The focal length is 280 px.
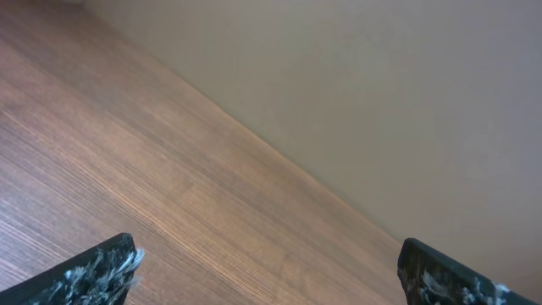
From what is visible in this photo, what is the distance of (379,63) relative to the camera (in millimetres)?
547

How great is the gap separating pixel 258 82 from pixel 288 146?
0.162m

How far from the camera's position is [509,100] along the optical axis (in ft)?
1.720

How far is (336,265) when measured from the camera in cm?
44.2

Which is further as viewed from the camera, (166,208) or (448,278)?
(166,208)

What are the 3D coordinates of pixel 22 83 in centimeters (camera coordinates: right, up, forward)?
(-30.9, 8.7, 33.7)

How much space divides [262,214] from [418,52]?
0.427m

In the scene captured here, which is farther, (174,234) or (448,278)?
(174,234)

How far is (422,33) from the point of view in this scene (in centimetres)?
51.4

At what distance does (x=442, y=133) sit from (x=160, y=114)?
1.831 ft

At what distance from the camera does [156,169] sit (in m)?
0.364

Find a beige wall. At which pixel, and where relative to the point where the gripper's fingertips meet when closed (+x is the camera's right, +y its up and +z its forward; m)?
[381, 85], offset (0.226, 0.173, 0.466)

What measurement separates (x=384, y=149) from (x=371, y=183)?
8.8cm

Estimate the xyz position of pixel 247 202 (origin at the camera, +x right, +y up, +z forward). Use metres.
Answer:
(-0.037, -0.077, 0.428)

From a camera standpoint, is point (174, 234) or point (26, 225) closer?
point (26, 225)

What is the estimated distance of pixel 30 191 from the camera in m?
0.247

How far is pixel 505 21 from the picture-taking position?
48.2cm

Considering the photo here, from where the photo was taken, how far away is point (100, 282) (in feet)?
0.251
